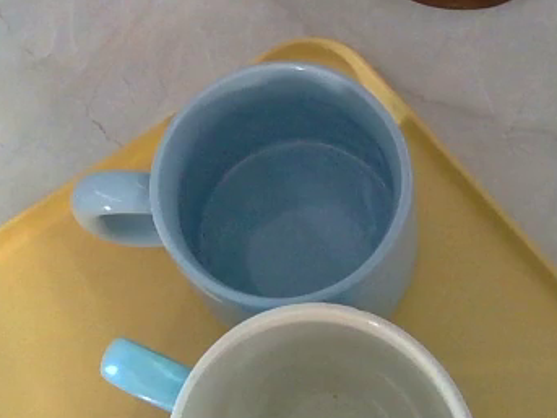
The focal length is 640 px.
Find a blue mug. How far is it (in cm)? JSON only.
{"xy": [275, 194], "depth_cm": 30.1}
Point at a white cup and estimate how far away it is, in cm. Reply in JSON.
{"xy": [317, 405], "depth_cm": 25.3}
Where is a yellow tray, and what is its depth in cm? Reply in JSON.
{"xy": [25, 308], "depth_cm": 30.1}
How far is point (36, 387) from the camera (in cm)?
28.4
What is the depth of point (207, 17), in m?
0.36
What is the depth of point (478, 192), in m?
0.28
